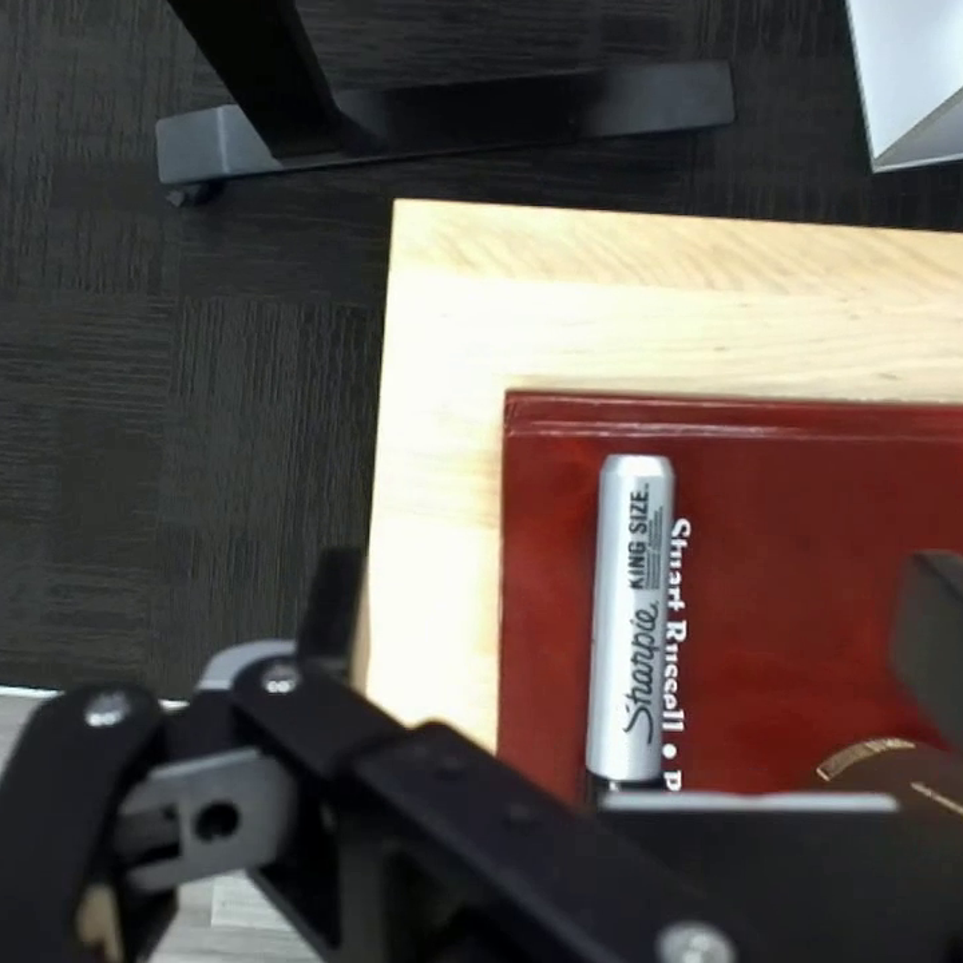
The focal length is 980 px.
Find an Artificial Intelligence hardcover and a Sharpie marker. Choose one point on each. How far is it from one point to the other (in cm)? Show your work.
Artificial Intelligence hardcover: at (821, 562), depth ~ 28.7 cm
Sharpie marker: at (631, 615), depth ~ 27.7 cm
Difference across the image ~ 5.9 cm
Depth difference = 28.7 - 27.7 = 1.0 cm
Distance = sqrt(difference across the image**2 + depth difference**2) = sqrt(5.9**2 + 1.0**2) = 6.0 cm
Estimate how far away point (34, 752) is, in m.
0.100
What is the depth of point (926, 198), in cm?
118.2
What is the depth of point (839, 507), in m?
0.287
